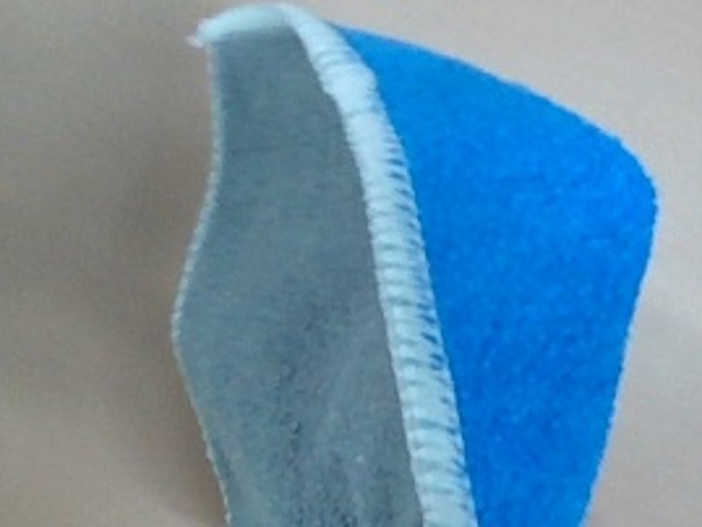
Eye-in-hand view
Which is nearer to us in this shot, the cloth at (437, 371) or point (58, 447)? Should be the cloth at (437, 371).
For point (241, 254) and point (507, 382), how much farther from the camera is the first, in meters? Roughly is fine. 0.10m, approximately.
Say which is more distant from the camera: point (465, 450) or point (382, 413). Looks like point (382, 413).
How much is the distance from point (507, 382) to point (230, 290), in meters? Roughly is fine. Roughly 0.12m in a straight line.
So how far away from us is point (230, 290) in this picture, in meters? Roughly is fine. It's roughly 0.27m from the lens.
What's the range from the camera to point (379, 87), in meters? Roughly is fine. The depth is 0.18m.
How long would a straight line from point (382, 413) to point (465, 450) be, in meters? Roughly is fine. Looks like 0.05m.
